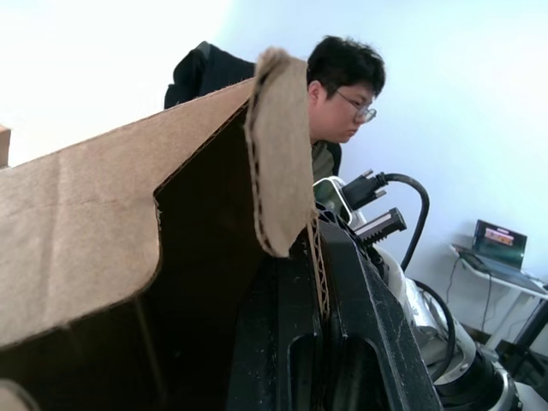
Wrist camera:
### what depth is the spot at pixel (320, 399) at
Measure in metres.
Close to 0.063 m.

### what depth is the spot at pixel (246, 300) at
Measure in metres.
Close to 0.067 m.

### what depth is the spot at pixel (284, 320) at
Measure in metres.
Close to 0.061 m.

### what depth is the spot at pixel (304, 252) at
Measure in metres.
Close to 0.074 m.

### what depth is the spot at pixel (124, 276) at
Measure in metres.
Close to 0.055 m.

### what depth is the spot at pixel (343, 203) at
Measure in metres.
Close to 0.245 m.

